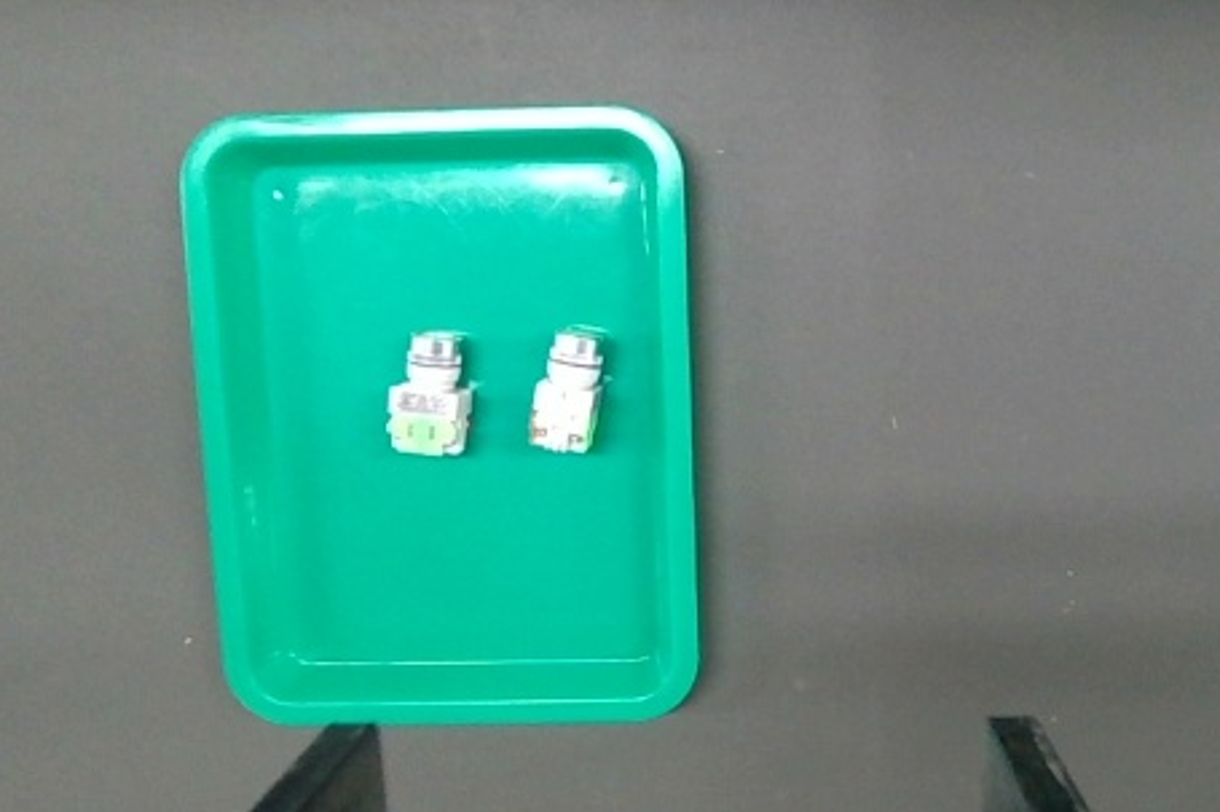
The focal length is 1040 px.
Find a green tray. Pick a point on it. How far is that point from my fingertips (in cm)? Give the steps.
Where the fingertips would meet: pixel (688, 790), depth ≈ 16.4 cm
Green tray: pixel (510, 580), depth ≈ 59.3 cm
Ahead = object depth - fingertip depth = 59.3 - 16.4 = 42.9 cm
Right of the fingertips ≈ -12.8 cm
Down from the fingertips ≈ 4.2 cm
Distance = √(ahead² + right² + down²) = √(42.9² + (-12.8)² + 4.2²) = 45.0 cm
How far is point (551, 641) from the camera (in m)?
0.596
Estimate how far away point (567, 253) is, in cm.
56.9
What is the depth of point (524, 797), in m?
0.611
